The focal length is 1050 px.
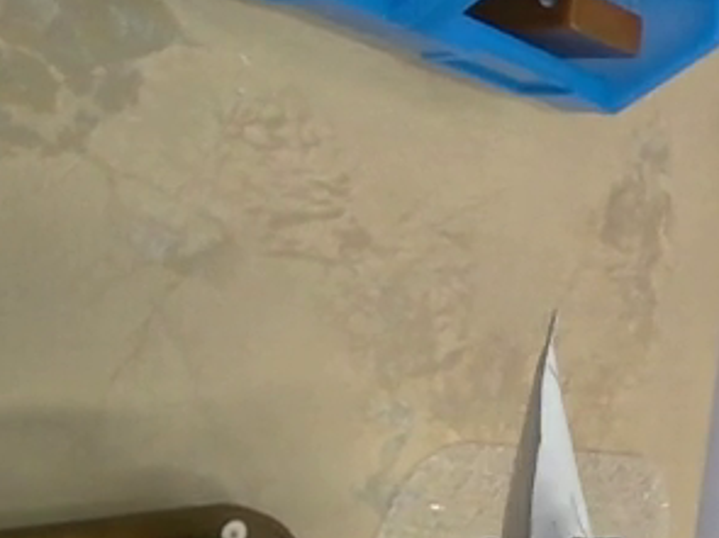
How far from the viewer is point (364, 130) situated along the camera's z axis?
0.493 m

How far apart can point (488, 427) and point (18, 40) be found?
305mm

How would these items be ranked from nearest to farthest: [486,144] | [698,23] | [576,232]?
[698,23], [486,144], [576,232]

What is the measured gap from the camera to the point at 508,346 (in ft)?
1.902

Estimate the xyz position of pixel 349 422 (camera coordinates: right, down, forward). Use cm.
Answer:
(-0.3, 7.2, 50.2)

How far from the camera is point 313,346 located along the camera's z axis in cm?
48.2

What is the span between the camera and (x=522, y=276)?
0.583 m

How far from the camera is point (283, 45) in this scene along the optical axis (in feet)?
1.501

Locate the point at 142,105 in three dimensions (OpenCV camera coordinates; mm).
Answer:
(-75, -58, 417)

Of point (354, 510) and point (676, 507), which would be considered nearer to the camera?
point (354, 510)

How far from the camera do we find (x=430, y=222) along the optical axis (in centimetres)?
52.7

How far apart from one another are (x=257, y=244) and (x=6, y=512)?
0.139 metres

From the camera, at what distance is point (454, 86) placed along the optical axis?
0.531 meters

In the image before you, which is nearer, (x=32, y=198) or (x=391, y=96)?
(x=32, y=198)

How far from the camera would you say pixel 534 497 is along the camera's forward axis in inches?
5.31

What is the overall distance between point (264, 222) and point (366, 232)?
0.057 meters

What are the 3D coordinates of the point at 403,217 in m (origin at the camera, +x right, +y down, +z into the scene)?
(0.023, -0.024, 0.514)

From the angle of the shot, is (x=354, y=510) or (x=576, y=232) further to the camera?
(x=576, y=232)

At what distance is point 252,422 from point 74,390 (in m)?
0.082

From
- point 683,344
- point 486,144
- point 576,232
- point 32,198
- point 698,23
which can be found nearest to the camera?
point 32,198

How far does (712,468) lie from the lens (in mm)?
813

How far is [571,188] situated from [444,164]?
0.111 m

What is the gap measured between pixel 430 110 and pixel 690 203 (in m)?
0.268
